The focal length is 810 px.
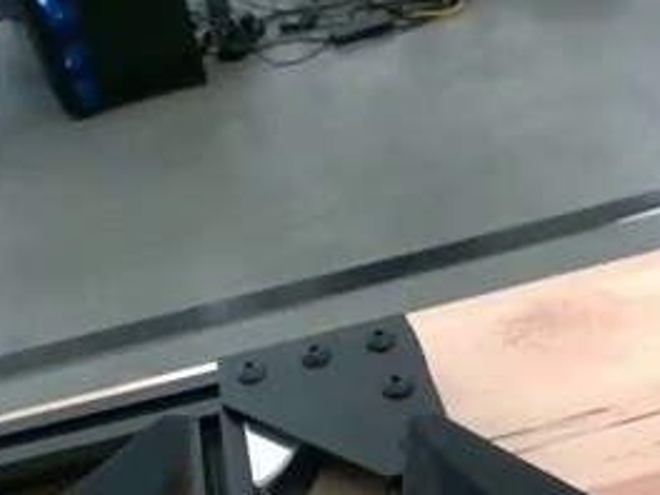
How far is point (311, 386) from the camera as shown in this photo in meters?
0.240

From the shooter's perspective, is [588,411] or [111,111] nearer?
[588,411]

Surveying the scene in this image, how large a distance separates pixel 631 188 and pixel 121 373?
3.734 feet

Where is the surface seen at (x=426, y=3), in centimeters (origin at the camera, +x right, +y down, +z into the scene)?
(30.8, -80.6, 286.0)

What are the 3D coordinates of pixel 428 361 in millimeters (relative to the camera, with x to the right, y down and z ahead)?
(31, 37, 264)

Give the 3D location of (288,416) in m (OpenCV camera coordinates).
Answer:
(-0.012, 0.048, 0.231)

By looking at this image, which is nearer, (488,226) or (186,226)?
(488,226)

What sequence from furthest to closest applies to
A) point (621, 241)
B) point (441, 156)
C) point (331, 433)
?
point (441, 156) → point (621, 241) → point (331, 433)

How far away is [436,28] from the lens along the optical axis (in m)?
2.681

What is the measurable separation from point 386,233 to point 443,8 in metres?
1.241

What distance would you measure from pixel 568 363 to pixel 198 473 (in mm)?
117

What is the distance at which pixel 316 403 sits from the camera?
0.767 feet

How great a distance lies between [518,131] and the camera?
6.873 ft

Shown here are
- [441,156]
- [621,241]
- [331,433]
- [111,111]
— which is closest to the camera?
[331,433]

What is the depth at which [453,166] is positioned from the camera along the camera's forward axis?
79.53 inches

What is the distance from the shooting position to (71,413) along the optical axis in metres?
0.253

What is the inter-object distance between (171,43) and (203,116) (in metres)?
0.299

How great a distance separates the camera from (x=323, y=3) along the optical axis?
9.914 ft

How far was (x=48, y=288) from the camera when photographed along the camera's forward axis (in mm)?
1882

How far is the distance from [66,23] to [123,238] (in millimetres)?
865

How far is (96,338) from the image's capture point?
5.585 ft

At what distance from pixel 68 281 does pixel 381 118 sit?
94.3 centimetres

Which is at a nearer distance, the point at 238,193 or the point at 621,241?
the point at 621,241
